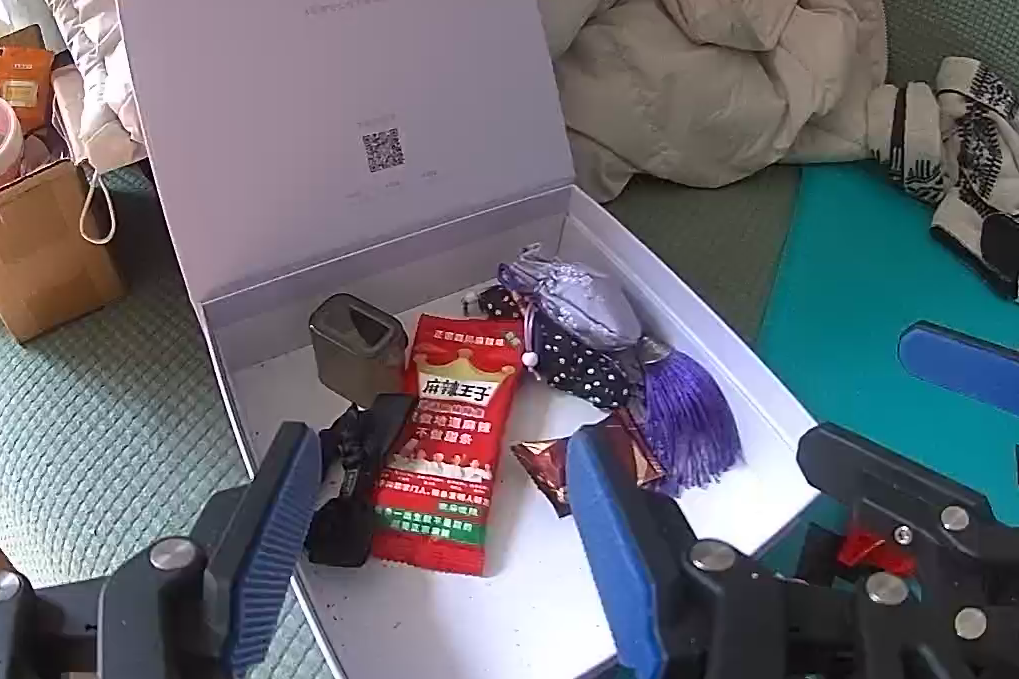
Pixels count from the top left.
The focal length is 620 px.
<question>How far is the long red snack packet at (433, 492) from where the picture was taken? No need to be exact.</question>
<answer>Relative to the camera, the long red snack packet at (433, 492) sits at a depth of 12 in.</answer>
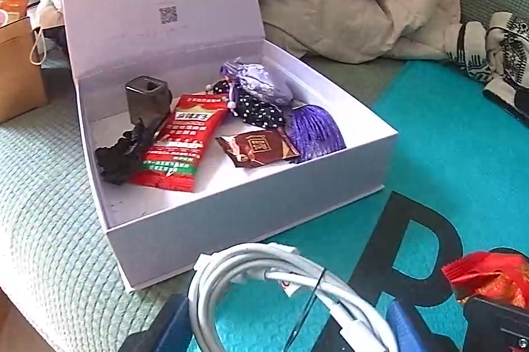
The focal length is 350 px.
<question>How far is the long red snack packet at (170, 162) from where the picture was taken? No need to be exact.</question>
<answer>Relative to the camera, the long red snack packet at (170, 162) sits at a depth of 13 in.</answer>
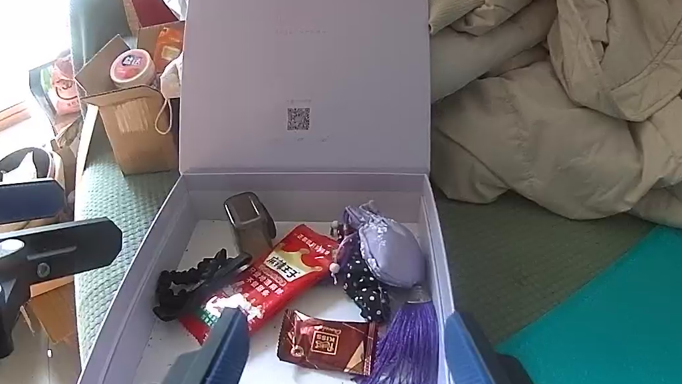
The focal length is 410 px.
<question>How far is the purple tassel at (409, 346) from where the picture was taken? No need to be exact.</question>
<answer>Relative to the camera, the purple tassel at (409, 346) sits at a depth of 10 in.</answer>
